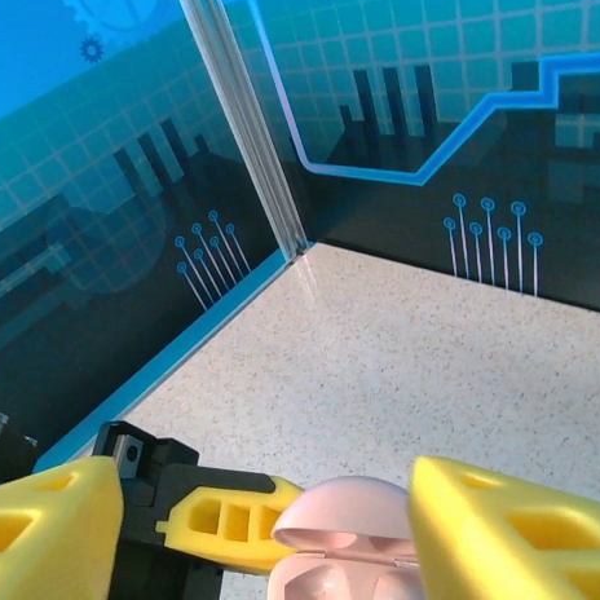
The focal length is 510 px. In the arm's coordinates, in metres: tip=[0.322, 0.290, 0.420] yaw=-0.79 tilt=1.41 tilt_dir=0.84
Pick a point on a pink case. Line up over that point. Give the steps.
Pink case: at (348, 525)
Spot straight below the gripper: below the picture
Gap right in the picture ≈ 0.007 m
Gap up in the picture ≈ 0.014 m
Picture right, in the arm's axes = (cos(yaw), sin(yaw)) = (cos(-0.79), sin(-0.79)) = (0.704, -0.710)
Picture up, in the arm's axes = (-sin(yaw), cos(yaw)) = (0.710, 0.704)
Move = gap right × picture right + gap up × picture up = 0.007 × (0.704, -0.710) + 0.014 × (0.710, 0.704) = (0.015, 0.005) m
Goal = tip + move = (0.322, 0.290) + (0.015, 0.005) = (0.337, 0.295) m
Distance to move = √(0.015² + 0.005²) = 0.016 m
Lined up to begin with (within 0.02 m)? 0.016 < 0.02, so yes
